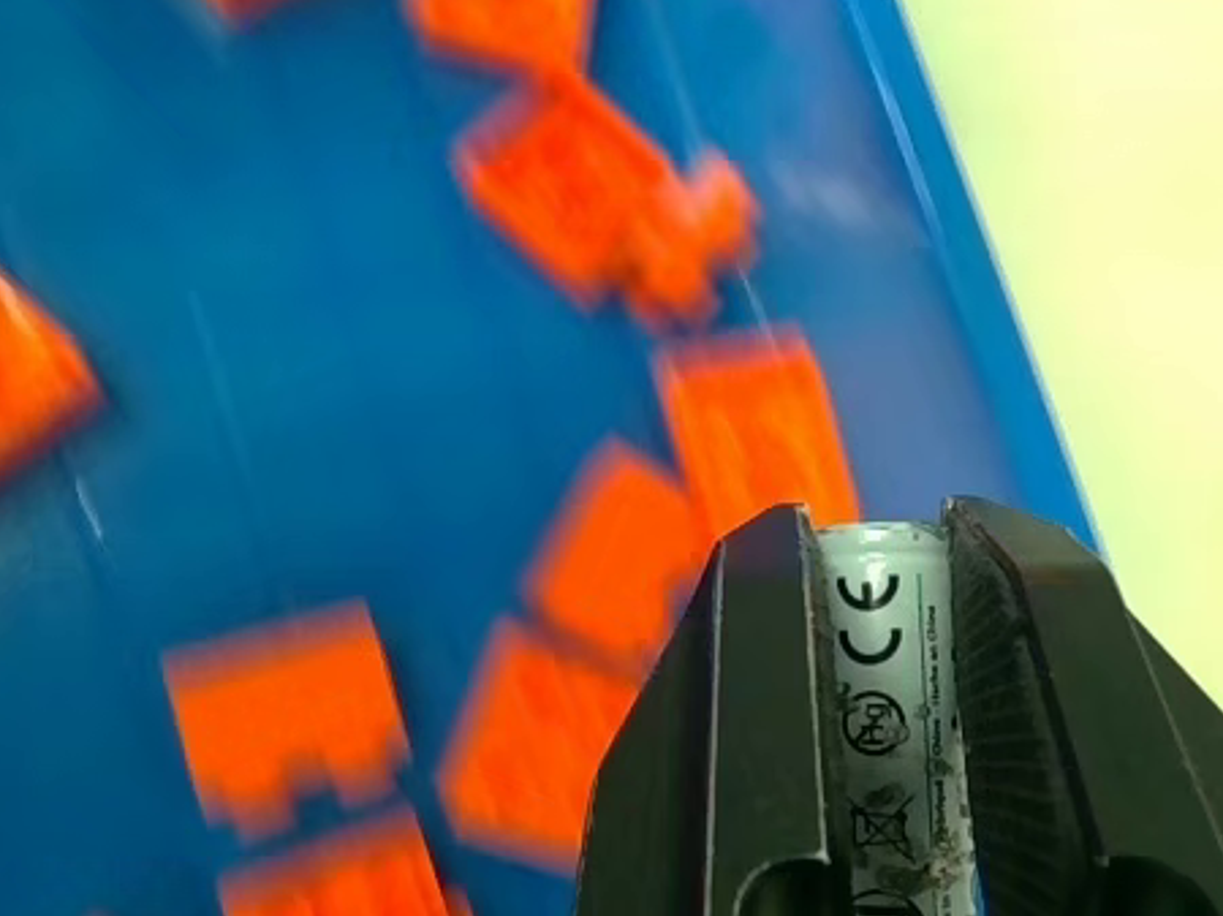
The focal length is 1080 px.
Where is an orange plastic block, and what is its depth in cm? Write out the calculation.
Position in the image: (284, 708)
Edges: (263, 630), (308, 789)
Size in the image = √((308 − 263)² + (789 − 630)²) = 165 px
Physical size ≈ 2.6 cm
Distance = focal length × physical size / size in the image = 1080 × 2.6 / 165 = 17.0 cm
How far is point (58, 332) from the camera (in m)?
0.168
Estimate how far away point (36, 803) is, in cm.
15.2
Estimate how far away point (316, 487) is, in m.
0.177
